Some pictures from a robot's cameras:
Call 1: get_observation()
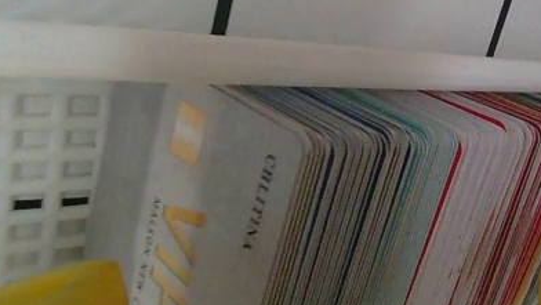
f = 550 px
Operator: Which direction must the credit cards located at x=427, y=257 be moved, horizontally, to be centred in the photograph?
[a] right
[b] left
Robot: [b]
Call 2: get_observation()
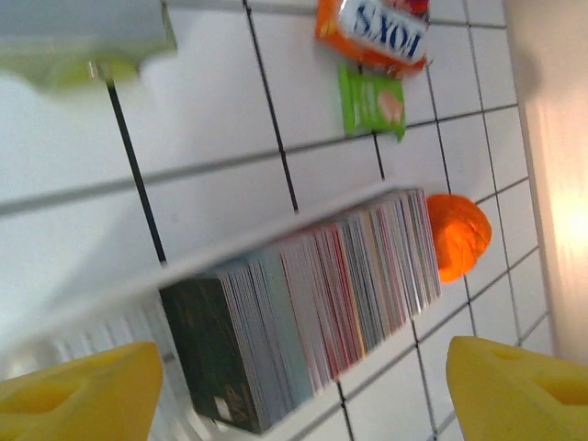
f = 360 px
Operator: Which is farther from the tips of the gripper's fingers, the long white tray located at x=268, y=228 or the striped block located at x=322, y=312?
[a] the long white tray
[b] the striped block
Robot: [a]
